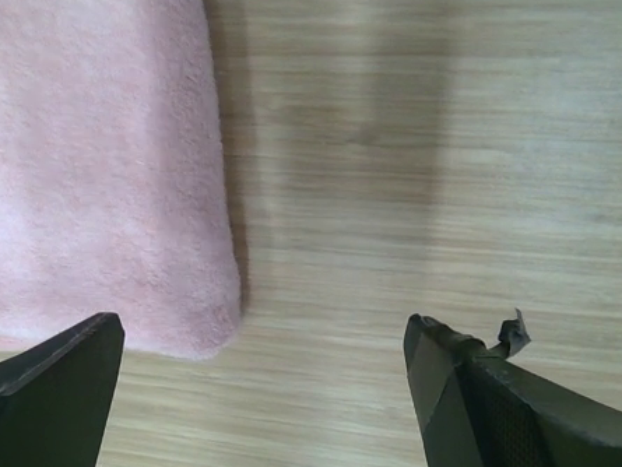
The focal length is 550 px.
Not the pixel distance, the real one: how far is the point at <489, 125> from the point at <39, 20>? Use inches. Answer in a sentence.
The actual distance between the point at <489, 125> and the point at <39, 20> is close to 5.9 in.
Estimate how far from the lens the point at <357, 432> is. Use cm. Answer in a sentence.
The point at <357, 432> appears at a camera distance of 23.3 cm.
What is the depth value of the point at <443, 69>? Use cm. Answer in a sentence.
In camera coordinates, the point at <443, 69> has a depth of 17.2 cm.
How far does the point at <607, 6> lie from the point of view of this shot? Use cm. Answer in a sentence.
The point at <607, 6> has a depth from the camera of 16.0 cm.
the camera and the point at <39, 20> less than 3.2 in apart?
Nope
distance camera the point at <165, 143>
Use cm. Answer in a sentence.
The camera is separated from the point at <165, 143> by 18.2 cm.
